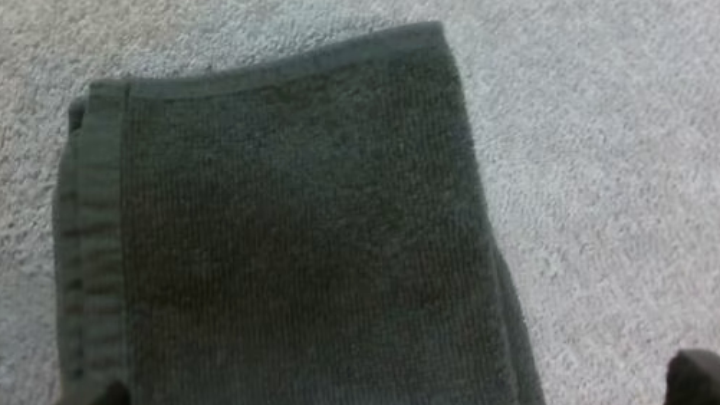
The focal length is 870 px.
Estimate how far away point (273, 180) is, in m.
0.290
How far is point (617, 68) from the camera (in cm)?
32.4
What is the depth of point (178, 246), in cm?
28.8
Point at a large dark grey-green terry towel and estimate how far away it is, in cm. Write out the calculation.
Location: (280, 262)
Edges: (60, 332), (497, 253)
Apparent size = √((497 - 60)² + (332 - 253)²) = 444 px
Real size ≈ 14.4 cm
Distance from the camera = focal length × real size / apparent size = 870 × 14.4 / 444 = 28.2 cm
